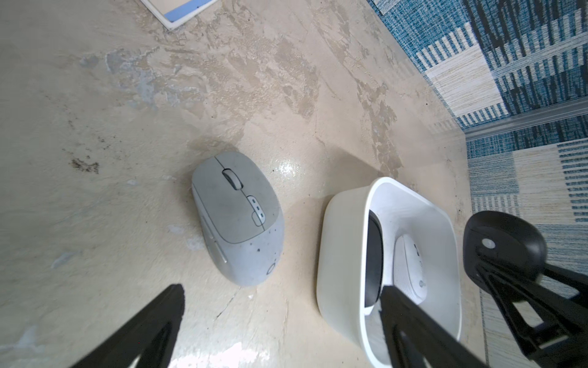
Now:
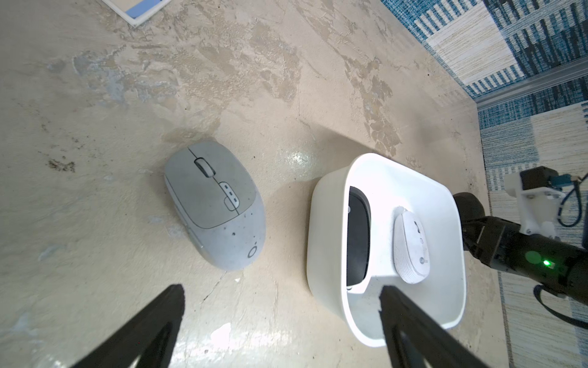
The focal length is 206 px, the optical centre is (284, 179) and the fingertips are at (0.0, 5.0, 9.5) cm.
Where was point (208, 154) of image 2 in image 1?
[235, 165]
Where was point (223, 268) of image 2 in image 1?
[240, 284]
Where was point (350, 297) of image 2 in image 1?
[365, 319]
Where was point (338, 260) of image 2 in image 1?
[357, 282]
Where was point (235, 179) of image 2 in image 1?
[262, 193]
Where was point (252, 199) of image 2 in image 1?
[276, 215]
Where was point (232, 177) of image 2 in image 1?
[259, 191]
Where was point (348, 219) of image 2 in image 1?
[367, 241]
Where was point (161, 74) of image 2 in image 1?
[191, 80]
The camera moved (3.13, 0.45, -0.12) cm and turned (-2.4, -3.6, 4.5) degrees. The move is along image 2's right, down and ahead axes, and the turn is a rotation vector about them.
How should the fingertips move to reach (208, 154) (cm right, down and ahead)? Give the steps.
In image 1: (235, 165)
Lens distortion: small
With the camera's turn undone = (235, 165) rotated by (2.4, 3.6, -4.5) degrees = (247, 160)
Disparity in x = 247 − 208 = 39 px
Pixels from centre = 247 − 284 = -37 px
Depth = (focal length × move right − pixels from centre × move ahead) ÷ disparity = (206 × 3.13 − (-37) × (-0.12)) ÷ 39 = (644.78 − 4.44) ÷ 39 = 640.34 ÷ 39 = 16.4 cm
Right of the camera = (x − centre x) × depth ÷ focal length = (208 − 284) × 16.4 ÷ 206 = -6.1 cm
Down from the camera = (y − centre y) × depth ÷ focal length = (154 − 179) × 16.4 ÷ 206 = -2.0 cm
Offset = (right, down, depth) − fingertips = (-6.1, -2.0, 16.4) − (0.0, 5.0, 9.5) = (-6.1, -7.0, 6.9) cm
Between the fingers? no
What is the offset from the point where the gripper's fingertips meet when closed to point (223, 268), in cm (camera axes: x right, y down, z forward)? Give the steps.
In image 1: (240, 284)
Lens distortion: small
With the camera's turn undone = (240, 284) rotated by (2.4, 3.6, -4.5) degrees = (262, 275)
Disparity in x = 262 − 223 = 39 px
Pixels from centre = 262 − 284 = -22 px
Depth = (focal length × move right − pixels from centre × move ahead) ÷ disparity = (206 × 3.13 − (-22) × (-0.12)) ÷ 39 = (644.78 − 2.64) ÷ 39 = 642.14 ÷ 39 = 16.5 cm
Right of the camera ≈ -4.9 cm
Down from the camera ≈ 6.7 cm
Offset = (right, down, depth) − fingertips = (-4.9, 6.7, 16.5) − (0.0, 5.0, 9.5) = (-4.9, 1.7, 7.0) cm
Between the fingers? no
